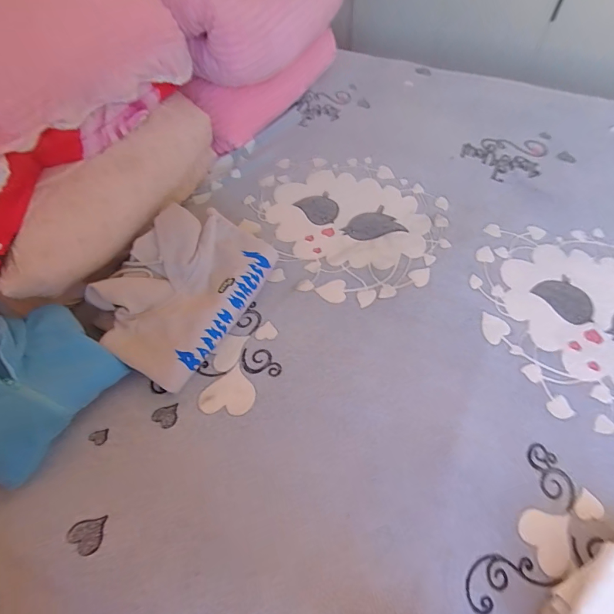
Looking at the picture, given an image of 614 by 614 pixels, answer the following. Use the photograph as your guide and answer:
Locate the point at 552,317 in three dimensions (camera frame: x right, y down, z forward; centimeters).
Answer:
(49.4, 2.2, 74.3)

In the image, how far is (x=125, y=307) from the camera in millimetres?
693

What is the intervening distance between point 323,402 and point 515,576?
14.46 inches

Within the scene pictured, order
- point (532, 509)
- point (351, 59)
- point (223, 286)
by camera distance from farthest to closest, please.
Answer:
point (351, 59)
point (223, 286)
point (532, 509)

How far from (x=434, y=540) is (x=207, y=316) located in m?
0.525

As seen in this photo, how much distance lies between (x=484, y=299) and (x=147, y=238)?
2.352 feet

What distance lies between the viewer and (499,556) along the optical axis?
53.2cm

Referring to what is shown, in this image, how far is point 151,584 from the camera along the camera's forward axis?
0.520 m

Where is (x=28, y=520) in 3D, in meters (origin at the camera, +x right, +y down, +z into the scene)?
(-0.429, 0.328, 0.567)

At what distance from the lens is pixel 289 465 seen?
0.613 m

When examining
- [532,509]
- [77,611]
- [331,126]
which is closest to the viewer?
[77,611]

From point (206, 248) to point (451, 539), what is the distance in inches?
26.02

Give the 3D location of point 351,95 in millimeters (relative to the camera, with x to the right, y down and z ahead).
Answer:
(146, -695, 1210)

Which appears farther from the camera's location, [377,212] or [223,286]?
[377,212]

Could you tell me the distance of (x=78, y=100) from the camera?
0.655m

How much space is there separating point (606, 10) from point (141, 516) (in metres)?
2.133

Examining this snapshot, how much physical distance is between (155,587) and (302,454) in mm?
273

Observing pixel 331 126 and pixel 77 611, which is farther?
pixel 331 126

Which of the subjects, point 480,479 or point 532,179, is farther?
point 532,179

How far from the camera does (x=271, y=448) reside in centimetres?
62.8

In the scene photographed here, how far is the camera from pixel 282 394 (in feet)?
2.224

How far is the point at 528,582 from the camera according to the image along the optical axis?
0.517 metres

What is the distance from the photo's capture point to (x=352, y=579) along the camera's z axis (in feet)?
1.714
